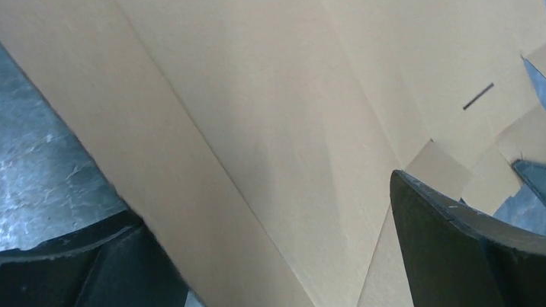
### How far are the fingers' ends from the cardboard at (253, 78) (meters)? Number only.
0.100

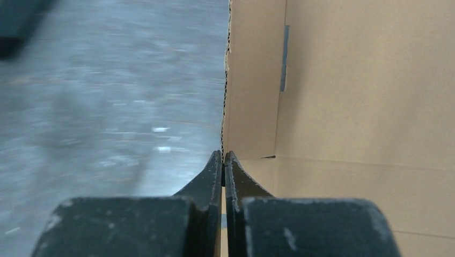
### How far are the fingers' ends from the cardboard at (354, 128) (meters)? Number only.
0.161

